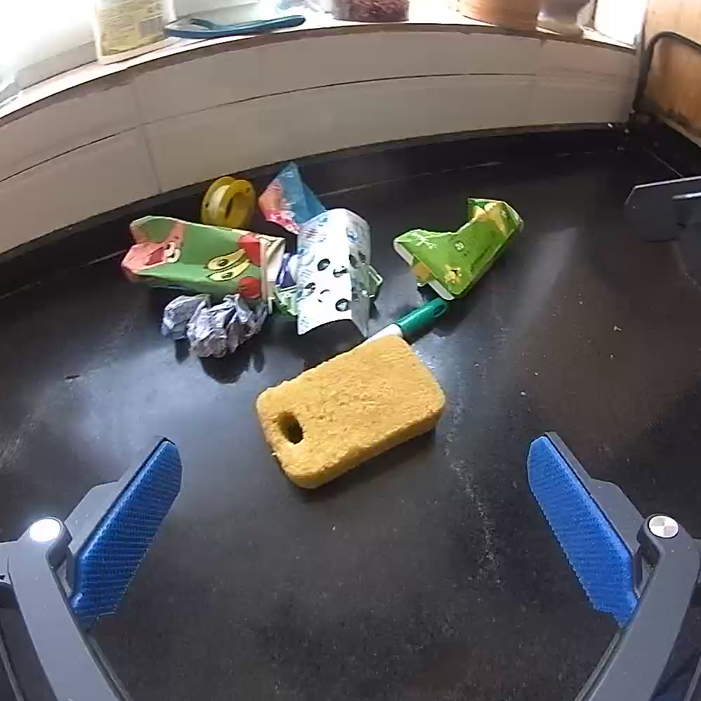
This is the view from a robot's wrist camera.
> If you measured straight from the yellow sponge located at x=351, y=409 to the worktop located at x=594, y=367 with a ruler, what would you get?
19.6 centimeters.
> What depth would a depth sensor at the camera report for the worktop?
29.5 centimeters.
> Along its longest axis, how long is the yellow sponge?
10.5 centimeters.
